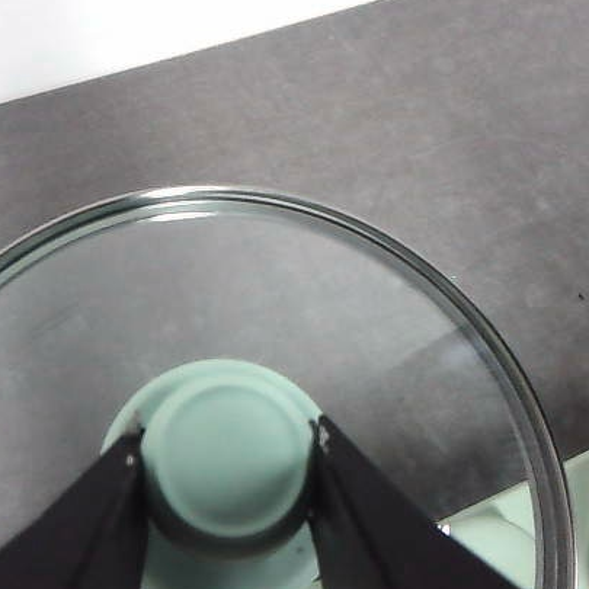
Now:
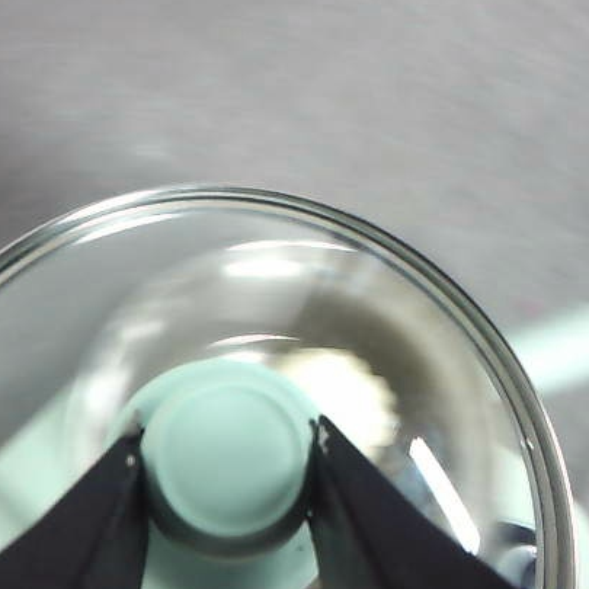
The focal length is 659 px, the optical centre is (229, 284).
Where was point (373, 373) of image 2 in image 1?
out of view
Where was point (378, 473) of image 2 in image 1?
on the gripper
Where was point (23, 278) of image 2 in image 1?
moved
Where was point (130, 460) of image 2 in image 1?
on the gripper
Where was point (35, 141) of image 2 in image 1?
[513, 222]
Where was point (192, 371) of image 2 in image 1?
moved
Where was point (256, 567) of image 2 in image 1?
moved
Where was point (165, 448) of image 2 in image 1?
moved
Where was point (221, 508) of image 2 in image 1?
moved
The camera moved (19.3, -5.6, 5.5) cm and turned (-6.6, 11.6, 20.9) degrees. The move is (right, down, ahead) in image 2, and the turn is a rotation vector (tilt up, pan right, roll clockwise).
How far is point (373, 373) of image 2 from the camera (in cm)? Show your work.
Match in image 1: out of view, so can't triangulate
Depth by eye ≈ 18.4 cm
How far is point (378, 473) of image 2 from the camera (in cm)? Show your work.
Match in image 1: it moves with the camera, so can't triangulate
Depth by eye ≈ 9.8 cm
